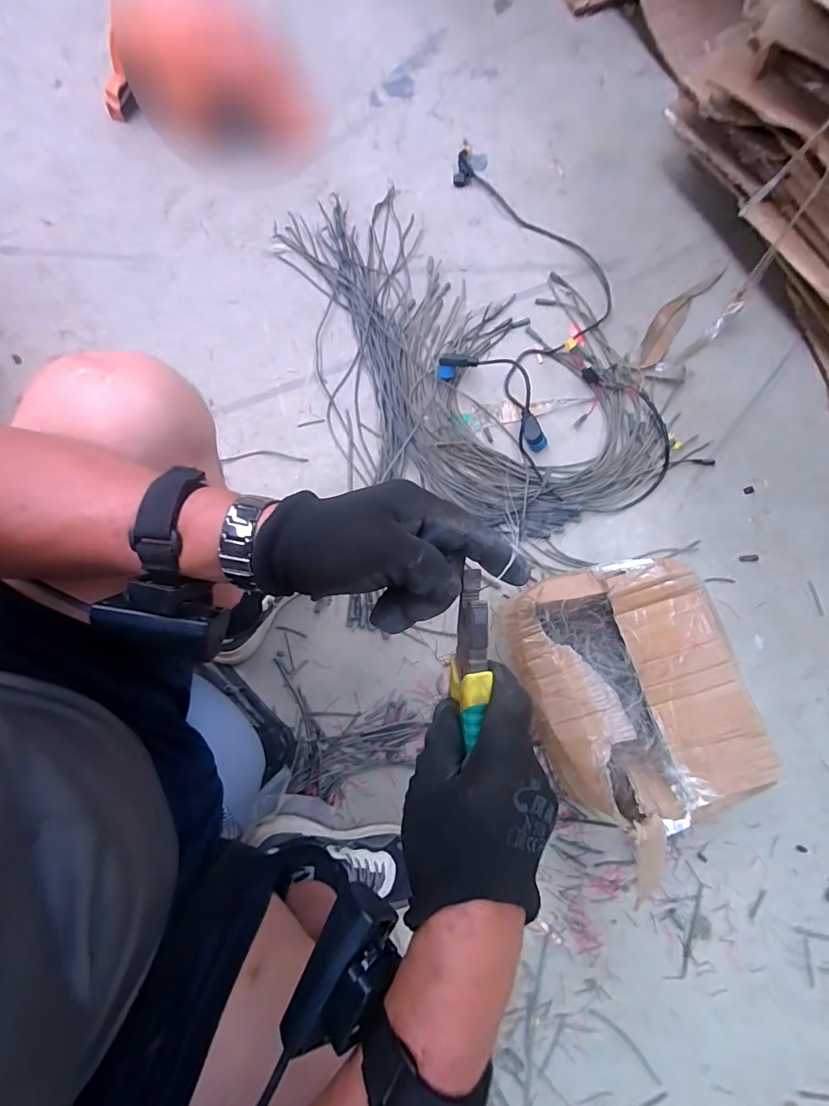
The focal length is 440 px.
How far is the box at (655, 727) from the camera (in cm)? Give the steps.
Edges: (535, 583), (659, 883)
True size ~ 44.5 cm
Size in the image = sqrt((659 - 535)**2 + (883 - 583)**2) = 325 px
Depth = focal length * true size / size in the image = 440 * 44.5 / 325 = 60.2 cm
